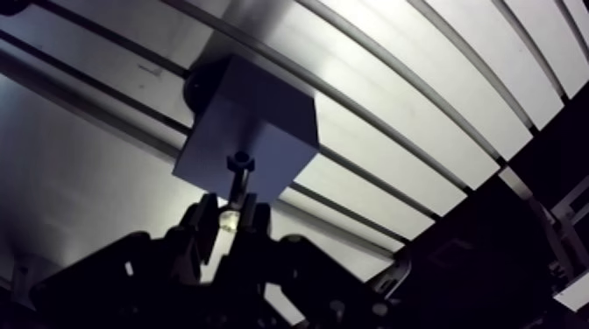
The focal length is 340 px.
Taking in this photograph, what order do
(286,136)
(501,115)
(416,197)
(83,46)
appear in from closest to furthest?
1. (286,136)
2. (83,46)
3. (501,115)
4. (416,197)

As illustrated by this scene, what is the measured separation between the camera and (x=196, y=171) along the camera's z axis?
225 millimetres

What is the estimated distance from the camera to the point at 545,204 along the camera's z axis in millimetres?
1727

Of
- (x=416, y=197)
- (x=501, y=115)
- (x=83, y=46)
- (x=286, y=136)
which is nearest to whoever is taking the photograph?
(x=286, y=136)

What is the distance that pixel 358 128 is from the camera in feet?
0.927

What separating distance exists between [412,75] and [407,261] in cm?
25.3

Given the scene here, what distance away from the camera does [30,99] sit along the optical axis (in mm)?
243

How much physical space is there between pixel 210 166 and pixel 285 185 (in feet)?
0.172

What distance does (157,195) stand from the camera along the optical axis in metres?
0.320

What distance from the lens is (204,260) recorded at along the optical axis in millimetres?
144

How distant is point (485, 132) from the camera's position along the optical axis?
0.921 ft

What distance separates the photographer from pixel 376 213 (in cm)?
35.2

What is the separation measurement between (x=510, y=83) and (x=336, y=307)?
26.4 centimetres

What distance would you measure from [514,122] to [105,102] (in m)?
0.385

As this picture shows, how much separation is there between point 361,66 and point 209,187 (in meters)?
0.146

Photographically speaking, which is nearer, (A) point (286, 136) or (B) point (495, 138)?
(A) point (286, 136)

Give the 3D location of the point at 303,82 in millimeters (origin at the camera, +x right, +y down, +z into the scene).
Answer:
(10, -71, 255)

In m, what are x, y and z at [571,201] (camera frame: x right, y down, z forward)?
(1.936, 0.194, 1.718)

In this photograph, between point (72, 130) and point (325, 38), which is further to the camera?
point (72, 130)

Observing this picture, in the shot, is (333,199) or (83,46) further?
(333,199)

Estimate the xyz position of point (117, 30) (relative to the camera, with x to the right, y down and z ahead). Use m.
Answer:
(-0.137, -0.114, 0.222)

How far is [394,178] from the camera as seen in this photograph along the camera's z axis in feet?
1.047

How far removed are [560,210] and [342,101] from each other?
7.839 feet
